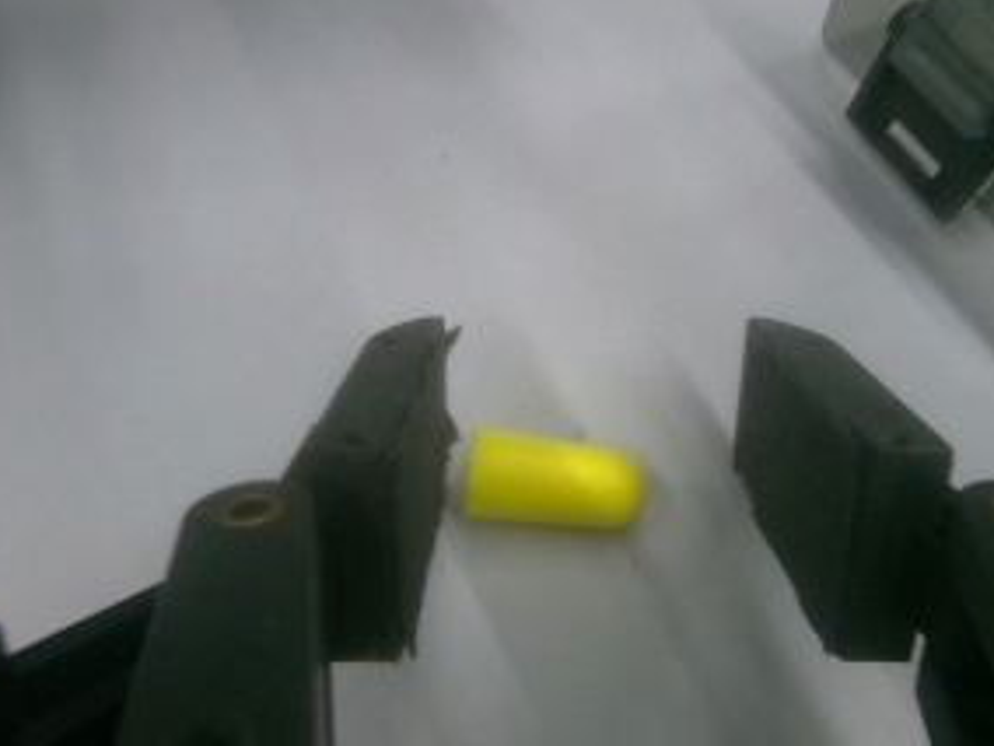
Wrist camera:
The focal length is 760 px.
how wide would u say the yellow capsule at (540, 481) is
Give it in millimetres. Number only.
11

